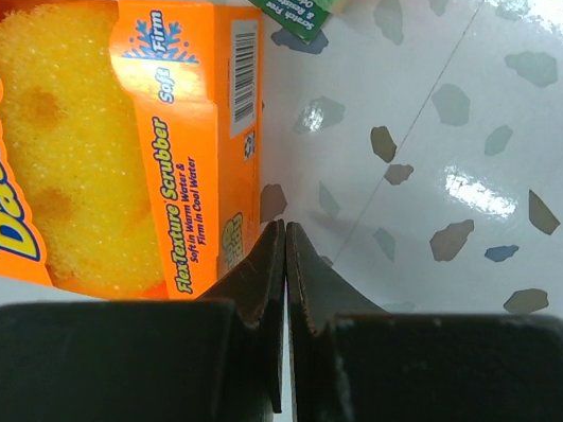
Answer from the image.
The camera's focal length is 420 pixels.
- What's the range from the camera to the orange smiley-sponge pack near [101, 118]?
- 12.7 cm
- What's the camera's distance to the thick sponge pack near [65, 111]?
- 13.0 cm
- How far apart, point to point, are the orange smiley-sponge pack near [101, 118] and the thick sponge pack near [65, 111]?
- 1.3 cm
- Give the true size of the thick sponge pack near [65, 111] along its longest axis.
- 9.9 cm
